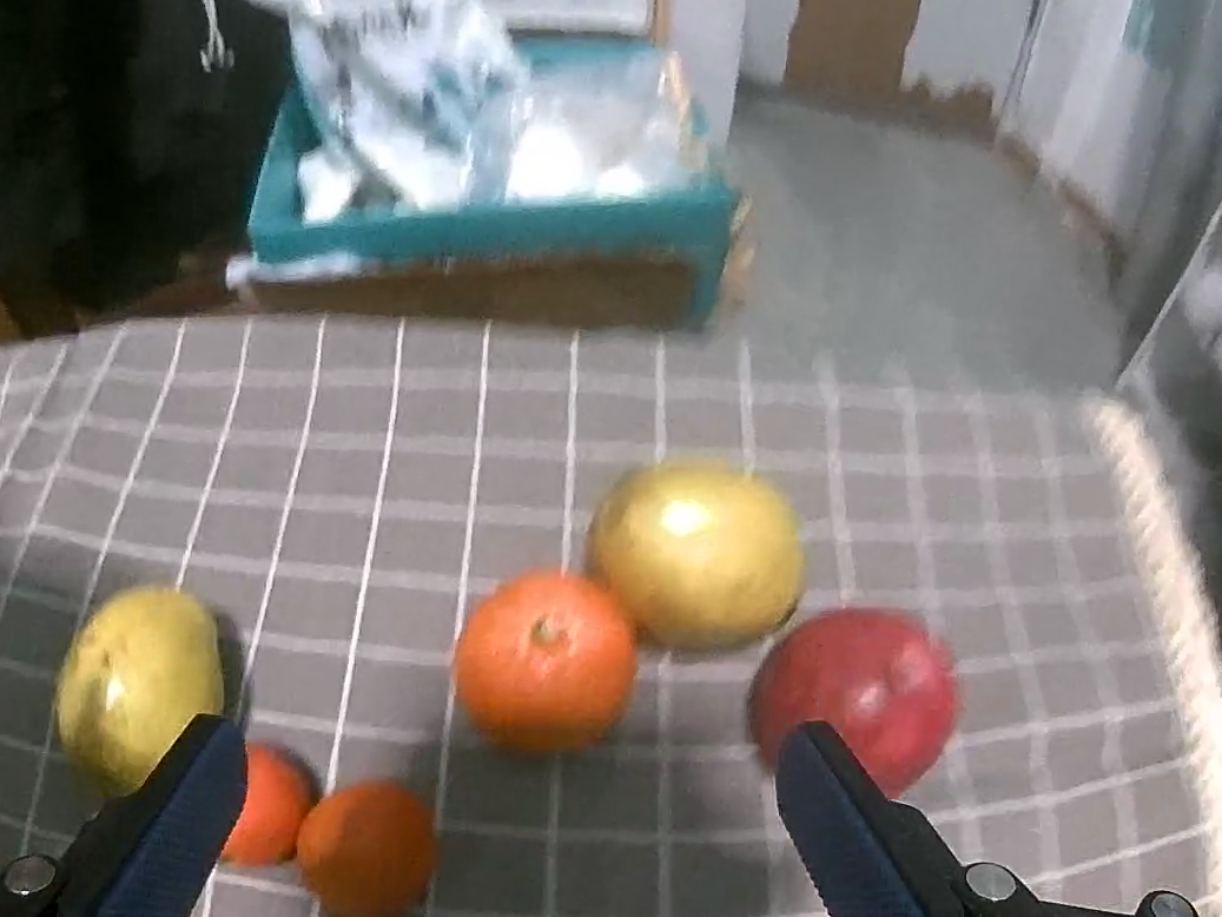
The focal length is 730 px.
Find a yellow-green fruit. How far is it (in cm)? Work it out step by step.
Location: (694, 545)
Endpoints: (695, 461), (695, 648)
Span in pixels = 648 − 461 = 187 px
Real span ≈ 6.4 cm
Distance = focal length × real span ÷ span in pixels = 730 × 6.4 ÷ 187 = 25.0 cm
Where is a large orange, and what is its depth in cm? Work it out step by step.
Location: (543, 657)
Endpoints: (454, 662), (636, 662)
Span in pixels = 636 − 454 = 182 px
Real span ≈ 5.9 cm
Distance = focal length × real span ÷ span in pixels = 730 × 5.9 ÷ 182 = 23.7 cm
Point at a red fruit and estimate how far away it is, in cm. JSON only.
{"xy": [871, 673], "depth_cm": 20.4}
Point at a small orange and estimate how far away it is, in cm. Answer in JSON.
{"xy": [367, 843], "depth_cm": 20.1}
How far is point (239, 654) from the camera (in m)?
0.27
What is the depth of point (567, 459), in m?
0.31
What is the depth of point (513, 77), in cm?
54.1
